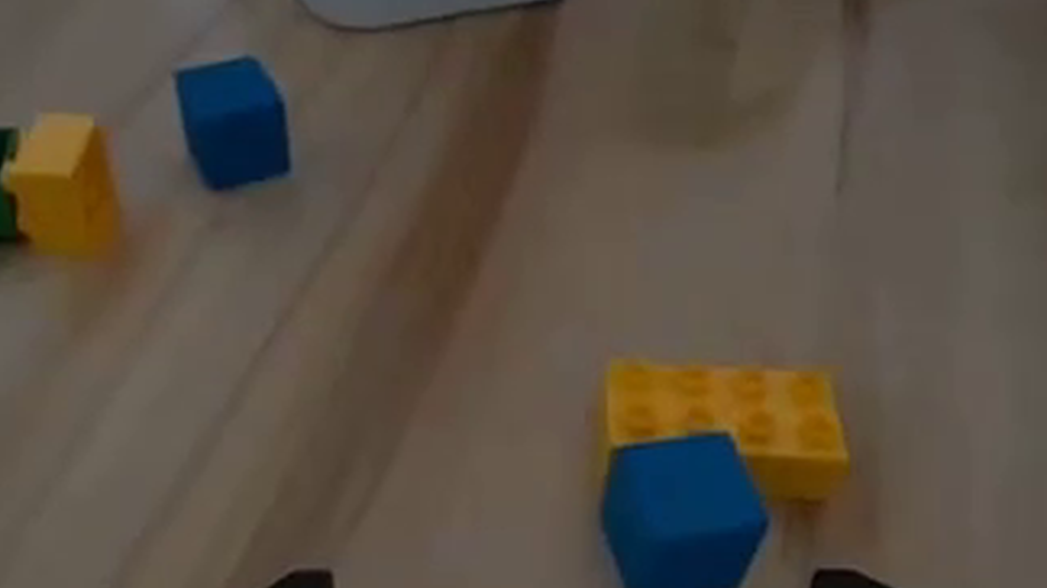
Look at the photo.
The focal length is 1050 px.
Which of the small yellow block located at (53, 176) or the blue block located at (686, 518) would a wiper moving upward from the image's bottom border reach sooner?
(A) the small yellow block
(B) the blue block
(B)
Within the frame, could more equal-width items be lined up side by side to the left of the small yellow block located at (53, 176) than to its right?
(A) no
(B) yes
(A)
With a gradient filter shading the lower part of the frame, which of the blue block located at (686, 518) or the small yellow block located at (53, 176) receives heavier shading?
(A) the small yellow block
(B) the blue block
(B)
